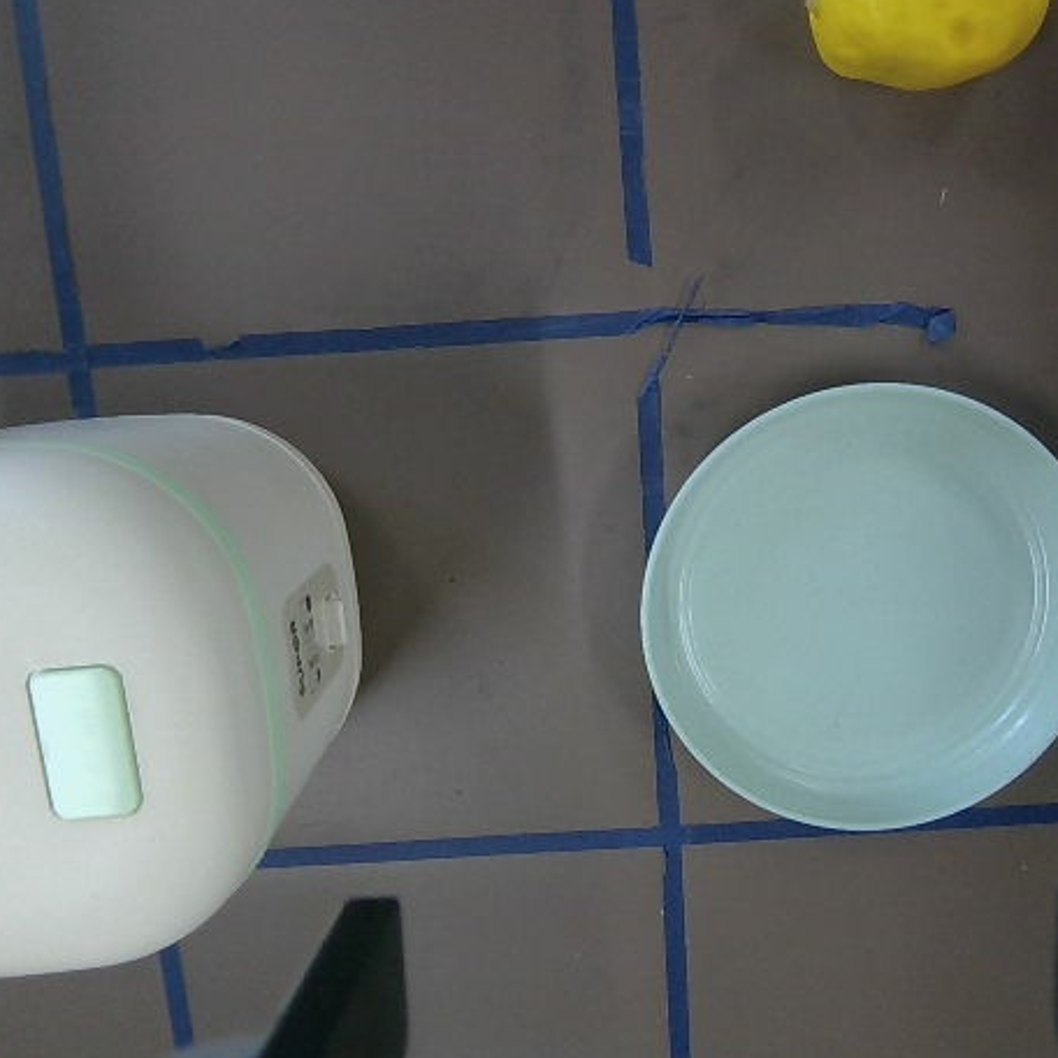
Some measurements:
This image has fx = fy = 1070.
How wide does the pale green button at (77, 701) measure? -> I'd estimate 2.6 cm.
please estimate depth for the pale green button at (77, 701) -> I'd say 29.8 cm.
